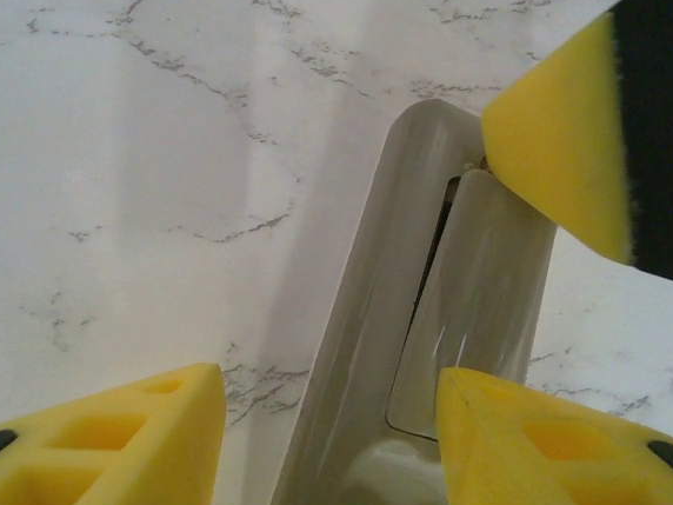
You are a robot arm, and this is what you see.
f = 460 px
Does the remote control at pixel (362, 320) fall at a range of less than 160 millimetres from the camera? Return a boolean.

true

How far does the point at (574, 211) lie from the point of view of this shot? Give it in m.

That's 0.073 metres.

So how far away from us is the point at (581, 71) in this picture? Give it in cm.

I'd say 6.2 centimetres.

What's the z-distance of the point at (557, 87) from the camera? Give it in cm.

About 6.7 centimetres from the camera.

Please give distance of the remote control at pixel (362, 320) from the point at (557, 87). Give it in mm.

Approximately 55 millimetres.

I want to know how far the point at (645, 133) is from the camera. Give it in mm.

Maybe 61 millimetres.

